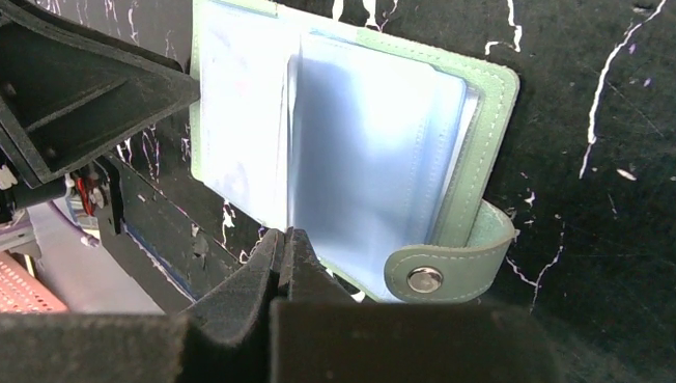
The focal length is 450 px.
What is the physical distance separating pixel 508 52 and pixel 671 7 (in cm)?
3.7

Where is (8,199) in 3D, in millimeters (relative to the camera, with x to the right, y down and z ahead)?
(-290, 7, 374)

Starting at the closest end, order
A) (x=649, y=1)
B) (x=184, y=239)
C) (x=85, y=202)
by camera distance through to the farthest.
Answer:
(x=649, y=1) < (x=184, y=239) < (x=85, y=202)

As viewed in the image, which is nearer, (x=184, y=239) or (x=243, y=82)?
(x=243, y=82)

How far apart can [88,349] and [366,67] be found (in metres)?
0.14

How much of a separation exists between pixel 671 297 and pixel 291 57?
142 mm

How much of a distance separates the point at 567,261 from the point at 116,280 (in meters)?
0.44

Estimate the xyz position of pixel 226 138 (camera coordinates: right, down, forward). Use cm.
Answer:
(-5.5, -2.6, 21.7)

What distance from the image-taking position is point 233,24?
0.629 ft

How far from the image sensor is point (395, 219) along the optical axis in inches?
6.58

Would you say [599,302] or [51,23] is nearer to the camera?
[599,302]

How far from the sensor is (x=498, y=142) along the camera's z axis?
0.14 meters

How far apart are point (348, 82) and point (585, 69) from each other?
74 mm

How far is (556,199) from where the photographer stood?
0.439 ft

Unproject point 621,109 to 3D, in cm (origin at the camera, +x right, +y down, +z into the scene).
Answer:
(7.1, -2.1, 11.6)

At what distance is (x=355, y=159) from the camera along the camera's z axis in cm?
17.1

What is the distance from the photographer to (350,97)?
0.16 metres

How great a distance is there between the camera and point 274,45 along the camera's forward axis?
180 millimetres

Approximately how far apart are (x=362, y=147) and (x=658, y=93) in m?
0.09

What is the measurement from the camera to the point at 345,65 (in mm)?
161

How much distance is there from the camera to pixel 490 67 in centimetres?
13.2

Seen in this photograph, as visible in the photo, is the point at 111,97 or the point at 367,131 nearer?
the point at 367,131

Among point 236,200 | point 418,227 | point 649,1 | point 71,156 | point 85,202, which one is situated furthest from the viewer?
point 85,202
